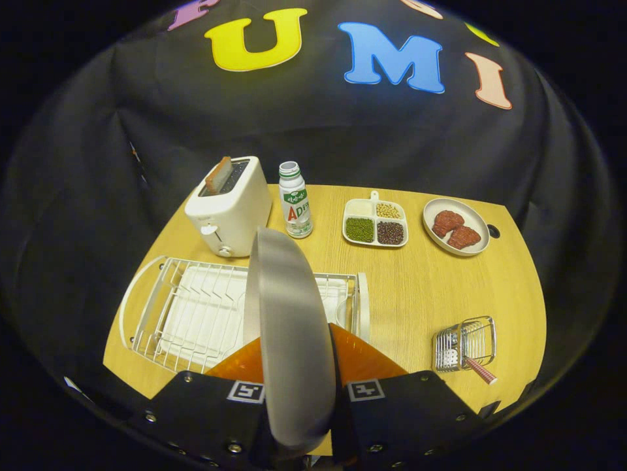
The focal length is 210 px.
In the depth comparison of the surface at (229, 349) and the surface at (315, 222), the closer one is the surface at (229, 349).
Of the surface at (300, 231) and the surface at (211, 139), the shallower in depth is the surface at (300, 231).
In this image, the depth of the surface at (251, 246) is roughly 43 cm.
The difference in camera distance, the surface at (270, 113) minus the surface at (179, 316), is 17 cm.
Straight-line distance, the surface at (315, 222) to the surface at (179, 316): 40 cm.
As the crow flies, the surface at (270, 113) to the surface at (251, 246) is 44 cm.
